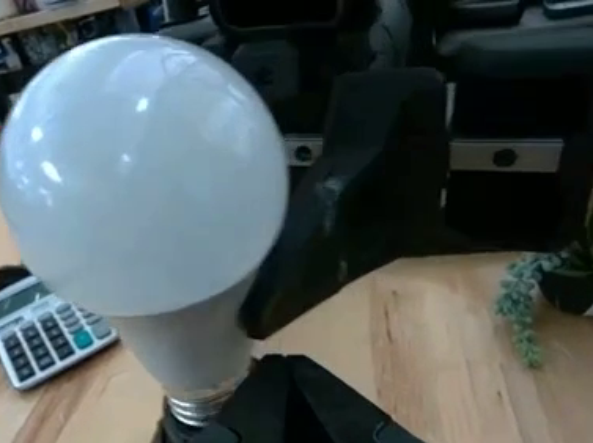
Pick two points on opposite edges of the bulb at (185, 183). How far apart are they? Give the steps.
Physical size: about 5.3 cm
Edge pixels: (69, 299), (263, 106)
Apparent size = sqrt((263 - 69)^2 + (299 - 106)^2) = 274 px
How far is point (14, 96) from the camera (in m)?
3.151
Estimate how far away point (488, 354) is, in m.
0.433
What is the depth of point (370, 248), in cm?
15.0
